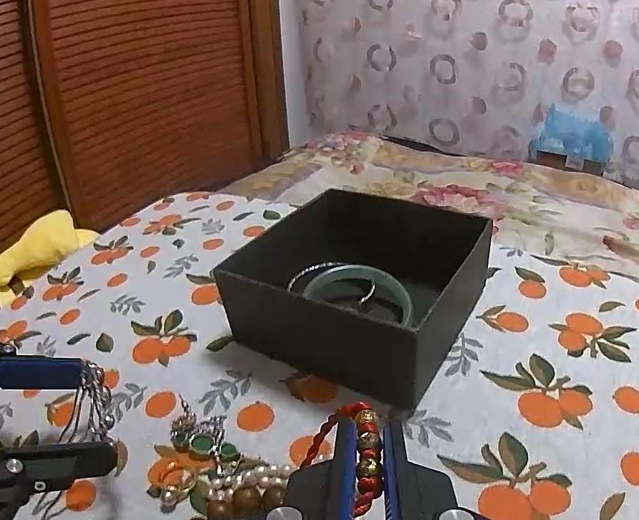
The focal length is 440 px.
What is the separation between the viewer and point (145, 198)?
3.605ft

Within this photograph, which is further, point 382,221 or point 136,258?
point 136,258

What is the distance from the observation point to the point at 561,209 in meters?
1.066

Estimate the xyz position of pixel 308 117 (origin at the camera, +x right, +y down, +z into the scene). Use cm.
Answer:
(-7.6, -81.2, 242.5)

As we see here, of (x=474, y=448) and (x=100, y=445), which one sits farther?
(x=474, y=448)

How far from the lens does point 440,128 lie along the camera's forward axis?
2.079m

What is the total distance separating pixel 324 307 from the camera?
211 mm

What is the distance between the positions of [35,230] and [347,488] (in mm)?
759

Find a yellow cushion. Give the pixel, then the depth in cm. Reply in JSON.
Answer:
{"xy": [29, 257], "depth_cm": 62.4}

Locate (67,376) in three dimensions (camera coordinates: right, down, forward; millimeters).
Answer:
(-140, 57, 207)

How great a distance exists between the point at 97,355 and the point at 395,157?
128.2 cm

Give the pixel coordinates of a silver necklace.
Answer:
(89, 408)

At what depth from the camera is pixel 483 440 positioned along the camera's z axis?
0.194 m

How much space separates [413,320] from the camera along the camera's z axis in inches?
11.03

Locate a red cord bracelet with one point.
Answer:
(369, 451)

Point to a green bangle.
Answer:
(365, 274)

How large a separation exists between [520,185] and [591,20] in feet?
3.505

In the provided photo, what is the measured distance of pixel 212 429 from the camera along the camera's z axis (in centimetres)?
22.0

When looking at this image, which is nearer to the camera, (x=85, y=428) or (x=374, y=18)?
(x=85, y=428)

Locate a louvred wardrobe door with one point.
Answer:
(14, 57)

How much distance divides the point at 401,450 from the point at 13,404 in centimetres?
29.2

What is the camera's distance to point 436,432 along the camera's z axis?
8.02 inches
